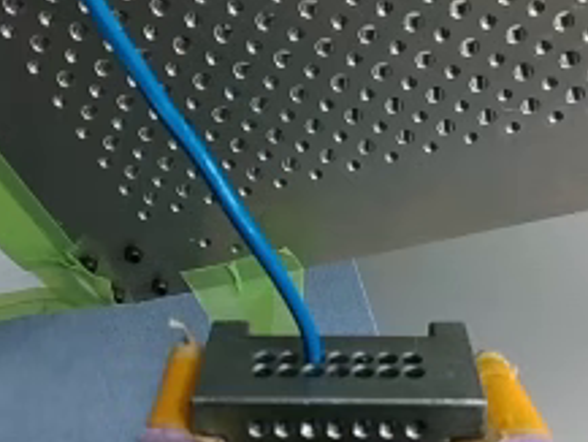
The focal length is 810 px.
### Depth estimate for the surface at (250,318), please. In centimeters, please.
49.7 centimeters

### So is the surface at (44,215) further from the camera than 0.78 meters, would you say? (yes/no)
no

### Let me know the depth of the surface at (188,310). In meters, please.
0.631 meters

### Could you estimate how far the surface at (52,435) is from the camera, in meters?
0.669 meters

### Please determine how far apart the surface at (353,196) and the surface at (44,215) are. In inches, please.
6.7 inches

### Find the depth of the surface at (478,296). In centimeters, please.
79.3 centimeters

